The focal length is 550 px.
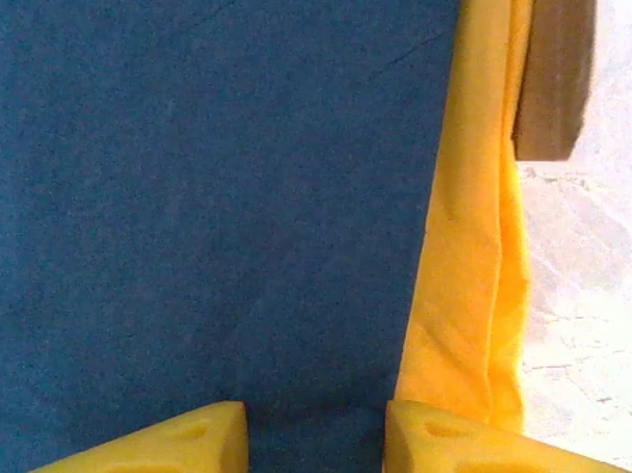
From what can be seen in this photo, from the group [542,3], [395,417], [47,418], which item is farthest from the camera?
[47,418]

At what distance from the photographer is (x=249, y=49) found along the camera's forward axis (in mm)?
93

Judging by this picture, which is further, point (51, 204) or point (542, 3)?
point (51, 204)

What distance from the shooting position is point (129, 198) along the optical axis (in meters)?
0.098

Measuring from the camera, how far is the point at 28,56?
3.74 inches

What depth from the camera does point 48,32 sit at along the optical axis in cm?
9.5

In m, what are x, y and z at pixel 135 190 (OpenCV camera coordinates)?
(-0.032, -0.008, 0.098)

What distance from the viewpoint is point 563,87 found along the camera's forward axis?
0.208ft

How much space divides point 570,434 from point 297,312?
0.228ft

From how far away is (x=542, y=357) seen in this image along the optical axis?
11.7 centimetres

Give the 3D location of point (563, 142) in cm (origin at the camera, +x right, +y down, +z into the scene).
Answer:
(2.9, -1.1, 6.5)

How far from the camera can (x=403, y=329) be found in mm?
91

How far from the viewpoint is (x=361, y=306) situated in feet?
0.302

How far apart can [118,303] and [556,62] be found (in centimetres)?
8.1

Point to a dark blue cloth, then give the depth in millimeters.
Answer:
(152, 136), 97 millimeters

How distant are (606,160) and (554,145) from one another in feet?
0.176

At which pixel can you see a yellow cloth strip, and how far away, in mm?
(481, 249), 81 mm

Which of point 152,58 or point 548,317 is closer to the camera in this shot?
point 152,58
